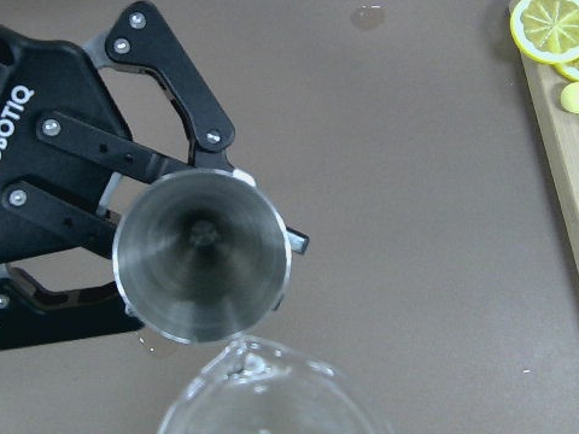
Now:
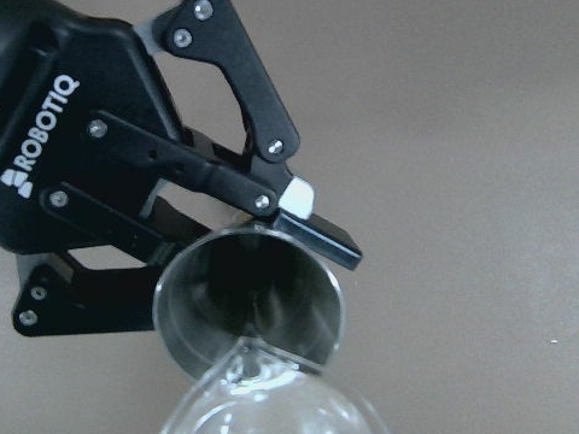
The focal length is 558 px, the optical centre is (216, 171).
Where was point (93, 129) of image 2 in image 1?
[48, 127]
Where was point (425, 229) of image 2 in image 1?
[381, 271]
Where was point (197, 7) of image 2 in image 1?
[132, 19]
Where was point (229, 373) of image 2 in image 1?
moved
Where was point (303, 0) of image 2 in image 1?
[238, 78]
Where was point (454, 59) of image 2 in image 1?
[377, 114]
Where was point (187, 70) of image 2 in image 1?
hidden
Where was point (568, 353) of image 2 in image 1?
[543, 379]
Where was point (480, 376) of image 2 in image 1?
[464, 416]
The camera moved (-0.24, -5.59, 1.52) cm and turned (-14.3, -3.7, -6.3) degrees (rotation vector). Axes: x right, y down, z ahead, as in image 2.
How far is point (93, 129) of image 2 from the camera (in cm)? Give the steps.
Same point in image 1: (48, 127)
Lens distortion: small
Corrected for the turn = (48, 127) rotated by (14.3, 3.7, 6.3) degrees = (92, -34)
Parallax in y = -34 - 129 = -163 px
Pixels from centre = -34 - 171 = -205 px
Depth = (focal length · move down - pixels from centre · move ahead) / parallax = (558 · (-5.59) - (-205) · 1.52) / (-163) = (-3119.22 - (-311.6)) / (-163) = -2807.62 / (-163) = 17.2 cm
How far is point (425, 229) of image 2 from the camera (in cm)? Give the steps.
Same point in image 1: (381, 271)
Lens distortion: small
Corrected for the turn = (381, 271) rotated by (14.3, 3.7, 6.3) degrees = (413, 151)
Parallax in y = 151 - 229 = -78 px
Pixels from centre = 151 - 171 = -20 px
Depth = (focal length · move down - pixels from centre · move ahead) / parallax = (558 · (-5.59) - (-20) · 1.52) / (-78) = (-3119.22 - (-30.4)) / (-78) = -3088.82 / (-78) = 39.6 cm
